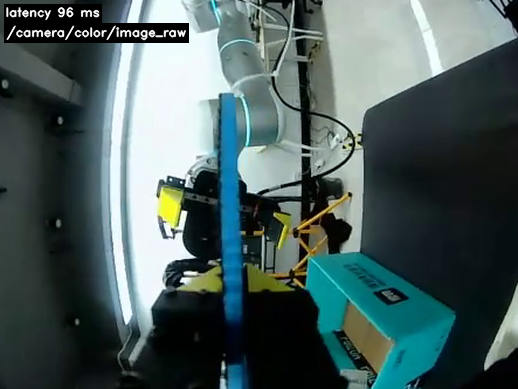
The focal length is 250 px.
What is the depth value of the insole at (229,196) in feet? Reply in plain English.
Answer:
I'd say 0.3 ft.
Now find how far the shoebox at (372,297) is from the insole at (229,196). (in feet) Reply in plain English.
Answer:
Best guess: 1.4 ft.
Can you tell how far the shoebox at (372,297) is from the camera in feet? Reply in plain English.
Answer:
Estimated at 1.3 ft.
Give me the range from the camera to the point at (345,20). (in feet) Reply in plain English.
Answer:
That's 6.1 ft.
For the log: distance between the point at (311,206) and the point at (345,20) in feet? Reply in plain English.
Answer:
Best guess: 7.2 ft.
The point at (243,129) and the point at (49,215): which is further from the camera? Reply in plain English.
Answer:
the point at (49,215)
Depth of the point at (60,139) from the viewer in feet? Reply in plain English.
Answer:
About 8.0 ft.
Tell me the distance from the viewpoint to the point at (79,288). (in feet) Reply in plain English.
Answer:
It's 8.7 ft away.
